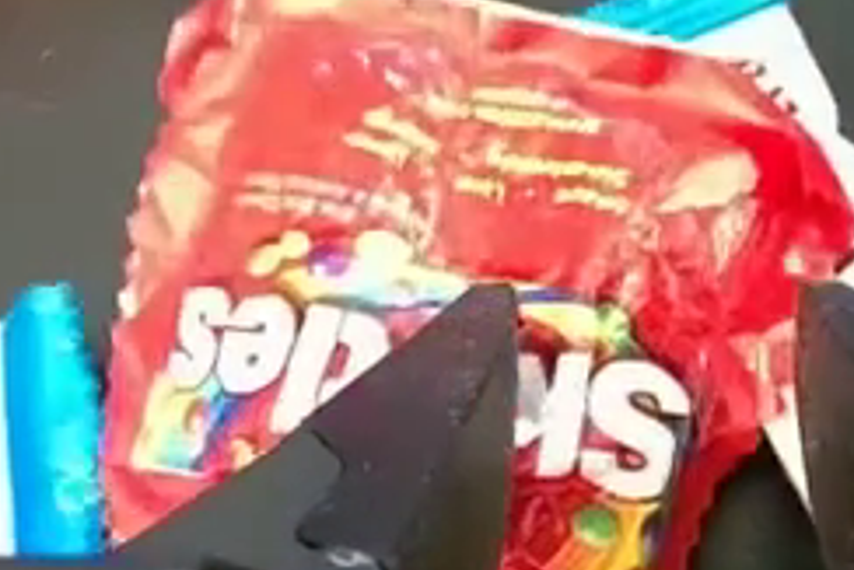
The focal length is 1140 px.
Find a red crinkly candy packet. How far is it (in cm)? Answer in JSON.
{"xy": [421, 145], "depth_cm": 13.1}
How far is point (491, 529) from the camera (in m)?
0.091
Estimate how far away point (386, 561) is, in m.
0.061
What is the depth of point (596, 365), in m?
0.119
